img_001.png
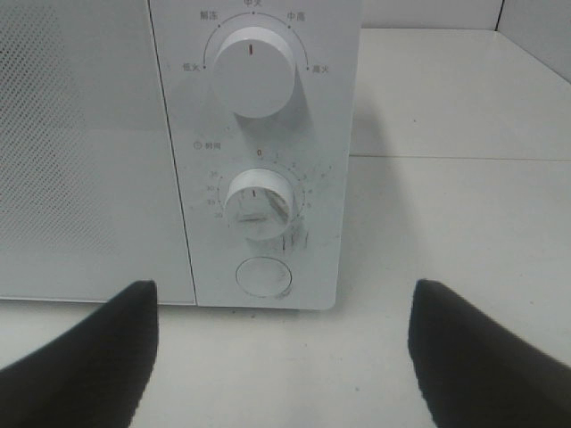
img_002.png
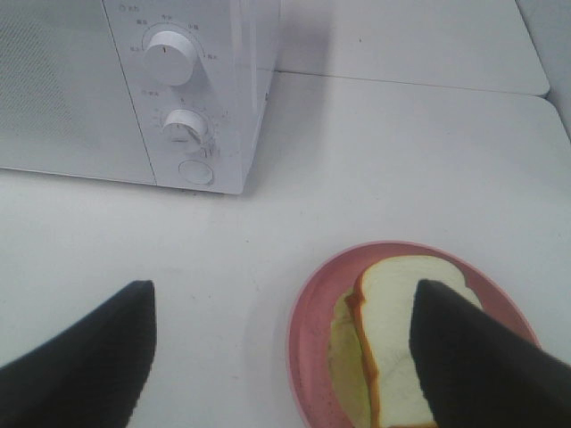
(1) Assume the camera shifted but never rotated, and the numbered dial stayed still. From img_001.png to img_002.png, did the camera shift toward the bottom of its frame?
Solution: Yes.
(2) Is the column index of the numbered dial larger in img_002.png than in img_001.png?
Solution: No.
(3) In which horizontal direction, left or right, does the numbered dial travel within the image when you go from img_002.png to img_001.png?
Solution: Right.
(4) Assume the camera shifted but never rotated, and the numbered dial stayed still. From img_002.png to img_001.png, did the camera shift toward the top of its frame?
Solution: Yes.
